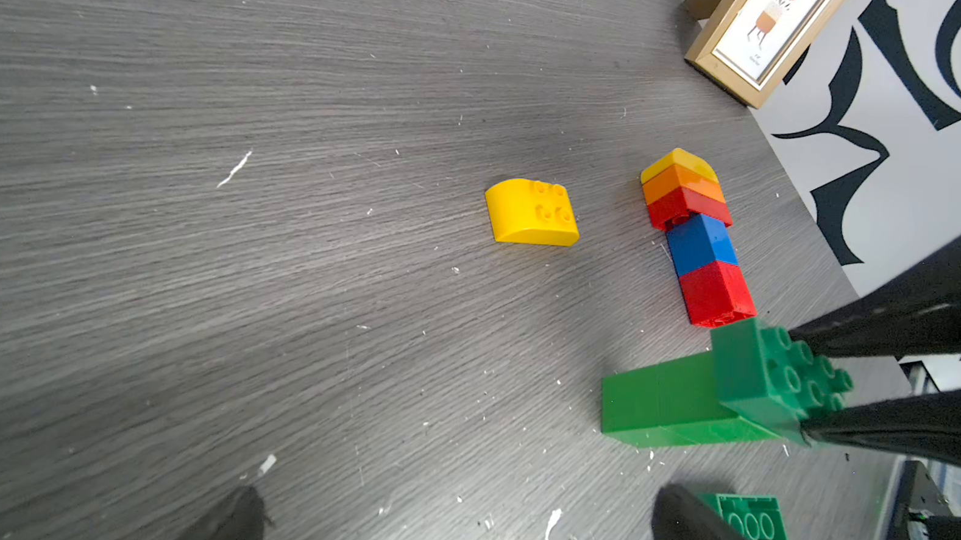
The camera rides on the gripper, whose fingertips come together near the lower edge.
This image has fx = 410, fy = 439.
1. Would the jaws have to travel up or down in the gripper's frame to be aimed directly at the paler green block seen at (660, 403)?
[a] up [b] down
b
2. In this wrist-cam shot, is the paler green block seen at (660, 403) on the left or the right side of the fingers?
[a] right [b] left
a
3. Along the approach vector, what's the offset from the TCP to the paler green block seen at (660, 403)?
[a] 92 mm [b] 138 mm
a
